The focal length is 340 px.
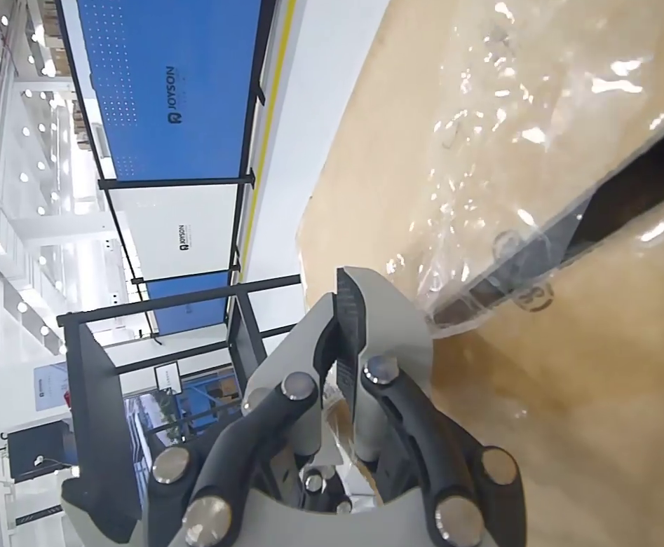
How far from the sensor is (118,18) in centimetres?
166.8

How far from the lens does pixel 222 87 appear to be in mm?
2097

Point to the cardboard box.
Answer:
[648,412]

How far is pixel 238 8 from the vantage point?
72.27 inches

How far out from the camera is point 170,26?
1.773 m

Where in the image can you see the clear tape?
(515,137)

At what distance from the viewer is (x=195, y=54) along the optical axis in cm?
191.3

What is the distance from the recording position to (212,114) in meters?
2.205

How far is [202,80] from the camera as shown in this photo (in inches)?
79.95
